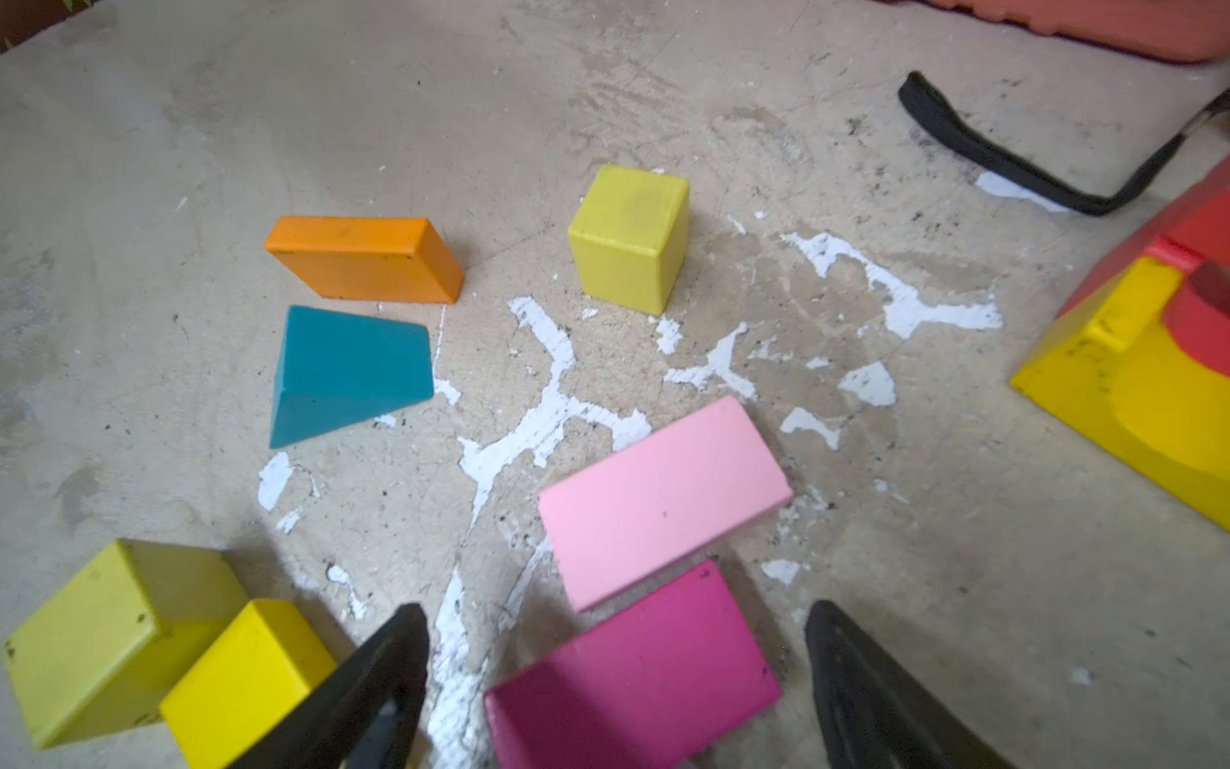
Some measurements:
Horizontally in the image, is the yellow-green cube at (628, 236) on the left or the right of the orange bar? right
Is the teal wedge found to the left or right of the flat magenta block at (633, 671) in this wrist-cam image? left
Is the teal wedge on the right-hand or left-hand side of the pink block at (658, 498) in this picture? left
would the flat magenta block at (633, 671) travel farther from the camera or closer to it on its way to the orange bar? farther
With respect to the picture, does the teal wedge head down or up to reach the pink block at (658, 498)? down
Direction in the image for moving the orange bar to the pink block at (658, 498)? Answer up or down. down
